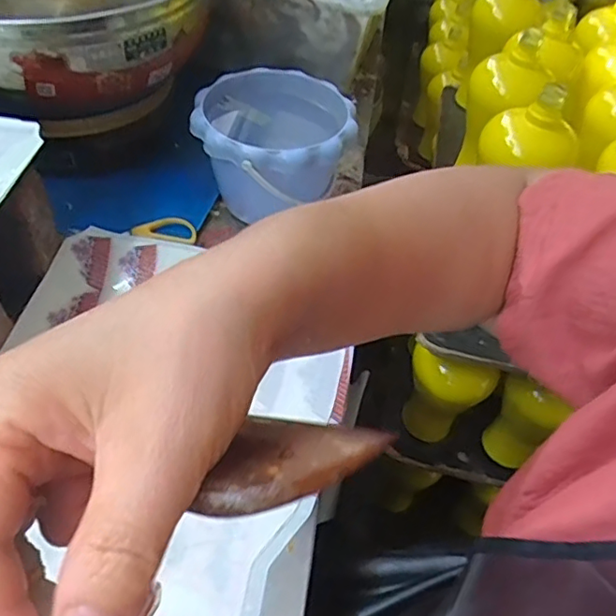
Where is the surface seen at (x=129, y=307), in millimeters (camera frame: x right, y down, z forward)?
(-53, 0, 175)

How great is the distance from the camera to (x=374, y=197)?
0.820 feet

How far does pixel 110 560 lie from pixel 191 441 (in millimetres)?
35

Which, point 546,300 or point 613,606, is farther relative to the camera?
point 546,300

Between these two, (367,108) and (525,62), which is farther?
(367,108)

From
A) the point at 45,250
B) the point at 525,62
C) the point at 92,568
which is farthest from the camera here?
the point at 525,62

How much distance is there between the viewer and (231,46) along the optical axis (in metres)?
0.787

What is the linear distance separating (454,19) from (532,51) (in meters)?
0.823

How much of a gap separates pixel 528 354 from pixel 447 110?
31.88 inches

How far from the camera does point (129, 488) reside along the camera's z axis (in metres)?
0.154

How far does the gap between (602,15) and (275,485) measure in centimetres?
102.1

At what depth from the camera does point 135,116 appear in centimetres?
63.9

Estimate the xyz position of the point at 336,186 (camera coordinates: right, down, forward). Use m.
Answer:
(0.032, -0.138, 0.669)

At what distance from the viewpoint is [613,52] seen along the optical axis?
816 mm

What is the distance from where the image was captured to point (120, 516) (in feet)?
0.496

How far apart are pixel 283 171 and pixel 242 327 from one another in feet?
1.260

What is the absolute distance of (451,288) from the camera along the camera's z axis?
29.4cm

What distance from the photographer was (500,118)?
2.190 feet

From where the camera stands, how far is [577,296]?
0.272 m

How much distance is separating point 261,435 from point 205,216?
459 mm

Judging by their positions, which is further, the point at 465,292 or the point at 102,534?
the point at 465,292

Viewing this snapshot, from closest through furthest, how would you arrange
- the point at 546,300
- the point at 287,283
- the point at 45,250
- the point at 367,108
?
the point at 287,283 → the point at 546,300 → the point at 45,250 → the point at 367,108

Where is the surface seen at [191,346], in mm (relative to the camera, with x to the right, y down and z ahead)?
(-33, 11, 166)
